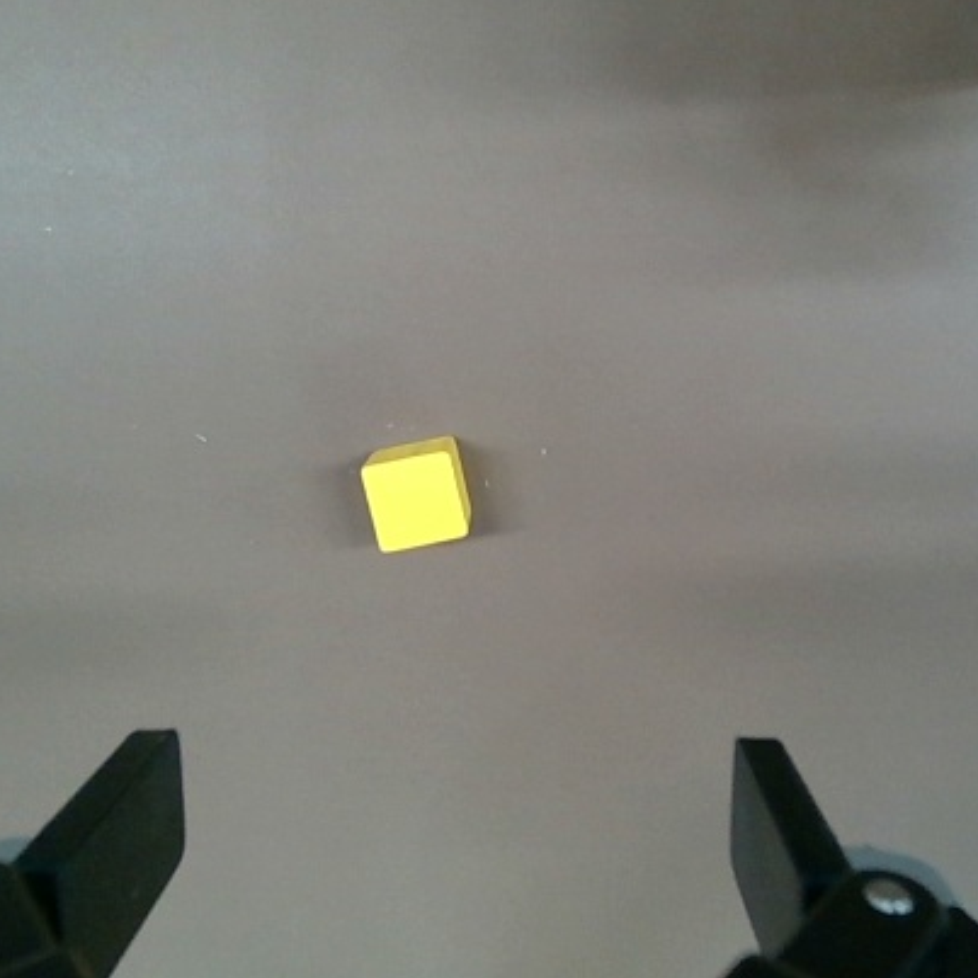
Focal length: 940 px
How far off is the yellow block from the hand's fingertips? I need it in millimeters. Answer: That's about 347 mm.
